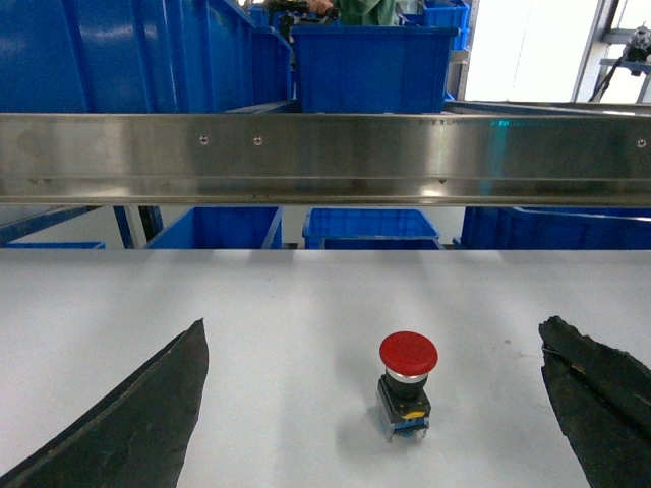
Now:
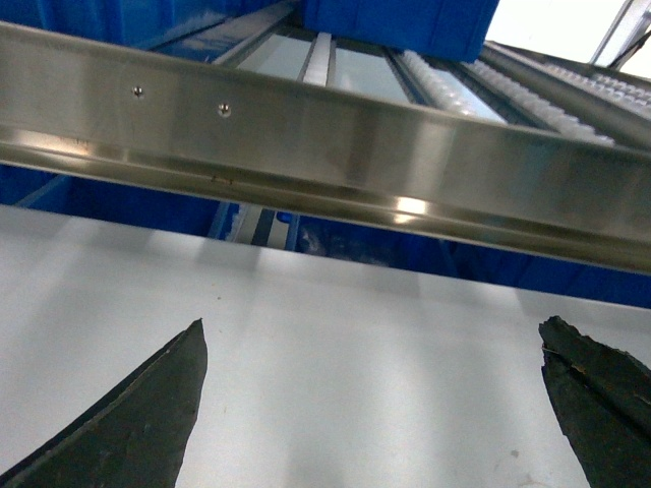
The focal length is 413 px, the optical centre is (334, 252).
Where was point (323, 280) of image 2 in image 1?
[344, 262]
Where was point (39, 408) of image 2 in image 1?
[159, 348]
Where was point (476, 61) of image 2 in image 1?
[443, 111]
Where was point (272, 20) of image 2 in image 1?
[278, 105]
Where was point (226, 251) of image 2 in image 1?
[269, 254]
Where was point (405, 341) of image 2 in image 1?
[413, 289]
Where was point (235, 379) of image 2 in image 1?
[289, 321]
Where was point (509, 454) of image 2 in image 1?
[502, 342]
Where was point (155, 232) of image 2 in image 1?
[216, 250]
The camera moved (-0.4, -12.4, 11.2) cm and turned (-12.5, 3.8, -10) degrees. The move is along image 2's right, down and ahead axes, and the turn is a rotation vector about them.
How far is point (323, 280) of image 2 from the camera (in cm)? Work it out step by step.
Match in image 1: (344, 262)
Lens distortion: small
Corrected for the turn = (344, 262) rotated by (12.5, -3.8, 10) degrees = (323, 170)
Shift in y = 170 - 280 = -110 px
Pixels from centre = 170 - 252 = -82 px
Depth = (focal length * move down - pixels from centre * move ahead) / shift = (413 * (-12.4) - (-82) * 11.2) / (-110) = (-5121.2 - (-918.4)) / (-110) = -4202.8 / (-110) = 38.2 cm
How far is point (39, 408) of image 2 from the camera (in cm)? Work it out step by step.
Match in image 1: (159, 348)
Lens distortion: small
Corrected for the turn = (159, 348) rotated by (12.5, -3.8, 10) degrees = (123, 224)
Shift in y = 224 - 408 = -184 px
Pixels from centre = 224 - 252 = -28 px
Depth = (focal length * move down - pixels from centre * move ahead) / shift = (413 * (-12.4) - (-28) * 11.2) / (-184) = (-5121.2 - (-313.6)) / (-184) = -4807.6 / (-184) = 26.1 cm
